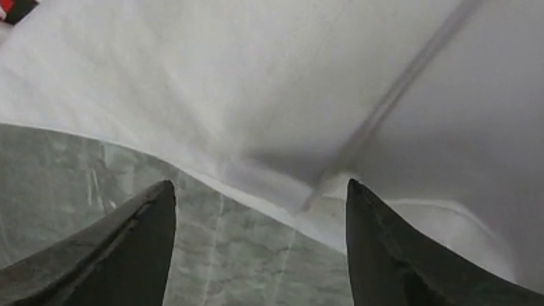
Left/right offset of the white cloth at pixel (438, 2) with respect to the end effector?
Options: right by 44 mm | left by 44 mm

right by 44 mm

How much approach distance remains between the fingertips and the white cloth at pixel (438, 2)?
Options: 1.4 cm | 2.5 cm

2.5 cm

